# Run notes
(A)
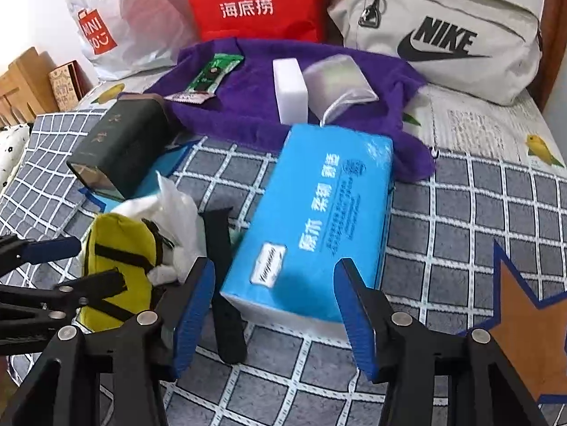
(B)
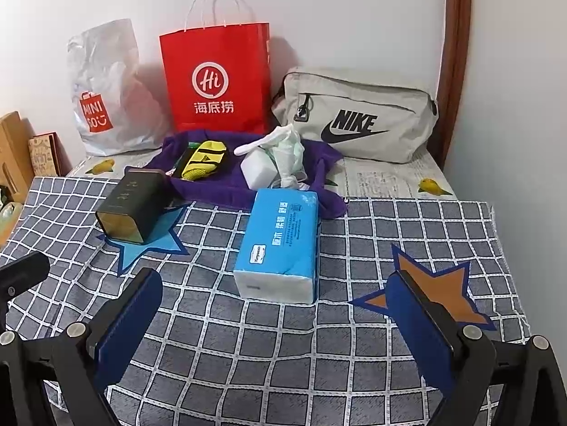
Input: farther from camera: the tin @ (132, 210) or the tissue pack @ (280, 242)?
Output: The tin.
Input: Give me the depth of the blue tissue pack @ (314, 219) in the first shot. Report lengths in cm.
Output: 17.5 cm.
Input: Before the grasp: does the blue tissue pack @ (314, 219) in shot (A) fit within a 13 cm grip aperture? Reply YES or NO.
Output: YES.
